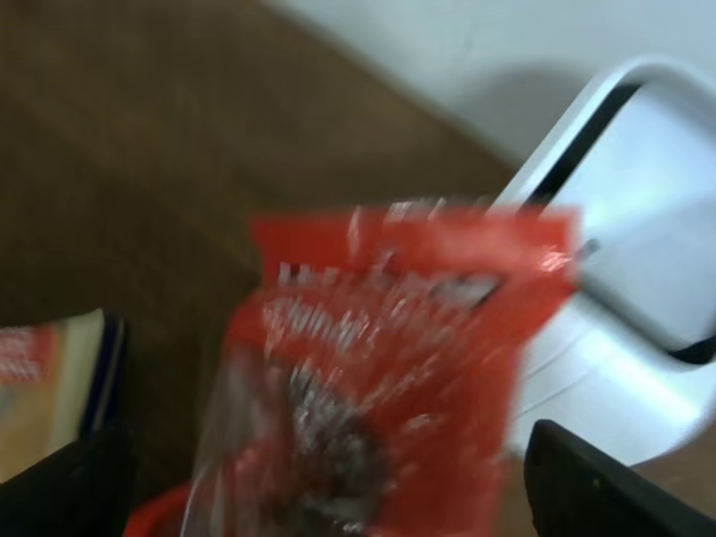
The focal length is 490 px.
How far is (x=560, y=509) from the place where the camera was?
8.3 centimetres

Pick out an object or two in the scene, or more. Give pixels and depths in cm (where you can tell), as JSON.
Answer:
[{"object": "red snack packet", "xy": [379, 375]}, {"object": "white barcode scanner", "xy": [663, 254], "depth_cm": 16.1}]

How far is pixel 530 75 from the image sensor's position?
244mm

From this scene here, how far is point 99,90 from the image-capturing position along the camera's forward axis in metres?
0.222

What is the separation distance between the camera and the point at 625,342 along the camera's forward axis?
0.490 feet

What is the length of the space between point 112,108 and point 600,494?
23.6 cm

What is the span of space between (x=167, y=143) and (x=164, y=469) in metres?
0.141

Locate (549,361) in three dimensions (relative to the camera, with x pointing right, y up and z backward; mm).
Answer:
(61, -30, -157)

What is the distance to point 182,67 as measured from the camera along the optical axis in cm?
24.2

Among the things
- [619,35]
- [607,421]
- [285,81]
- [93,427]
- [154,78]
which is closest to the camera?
[93,427]

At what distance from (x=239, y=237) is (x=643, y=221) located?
5.89 inches

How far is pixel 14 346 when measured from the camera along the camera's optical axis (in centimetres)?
12.9

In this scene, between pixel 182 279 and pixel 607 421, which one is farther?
pixel 182 279

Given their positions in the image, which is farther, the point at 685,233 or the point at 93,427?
the point at 685,233

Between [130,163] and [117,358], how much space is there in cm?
9.4

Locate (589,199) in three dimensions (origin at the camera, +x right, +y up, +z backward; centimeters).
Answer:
(7.6, 2.3, -16.3)

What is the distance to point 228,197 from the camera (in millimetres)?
212

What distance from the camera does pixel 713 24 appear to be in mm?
195
